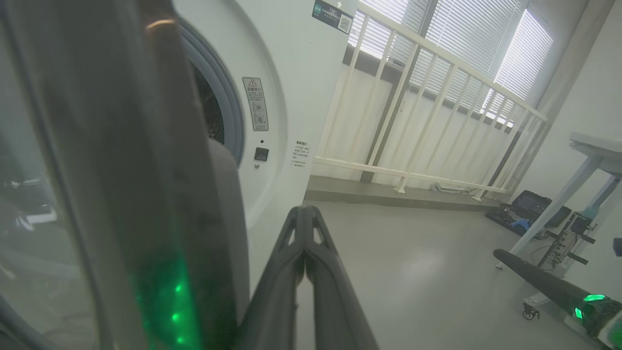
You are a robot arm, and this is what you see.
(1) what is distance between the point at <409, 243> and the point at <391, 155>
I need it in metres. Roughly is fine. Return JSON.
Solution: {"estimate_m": 0.7}
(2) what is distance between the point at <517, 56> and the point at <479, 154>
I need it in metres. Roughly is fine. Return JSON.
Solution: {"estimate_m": 0.9}
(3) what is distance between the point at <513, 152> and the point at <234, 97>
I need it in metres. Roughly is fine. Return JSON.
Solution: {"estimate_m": 2.8}
